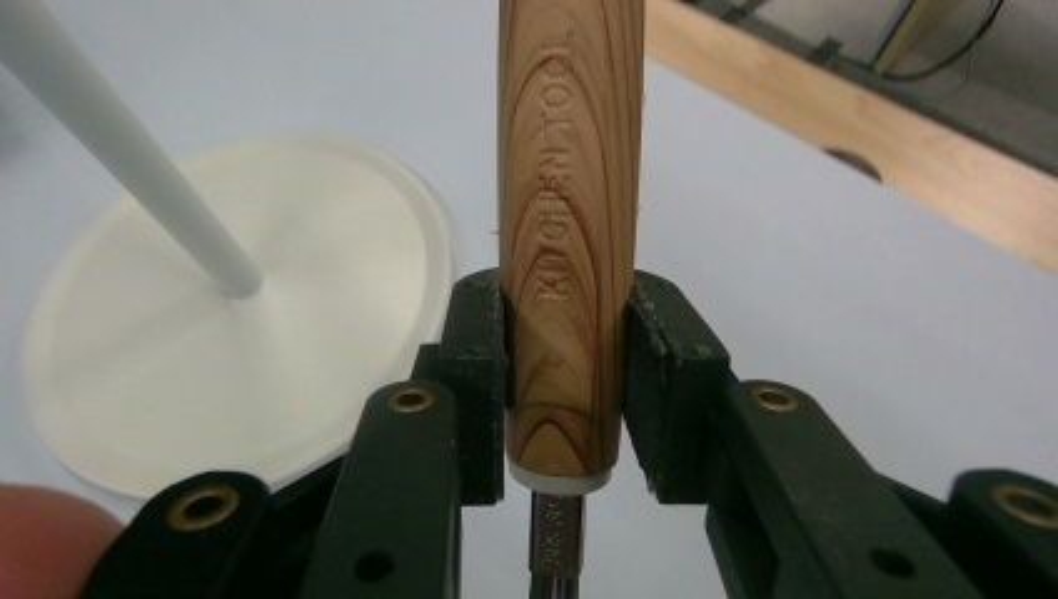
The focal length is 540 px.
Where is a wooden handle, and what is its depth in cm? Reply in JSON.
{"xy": [572, 225], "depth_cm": 8.5}
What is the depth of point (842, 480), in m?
0.057
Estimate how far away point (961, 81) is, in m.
1.412
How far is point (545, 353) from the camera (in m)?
0.089
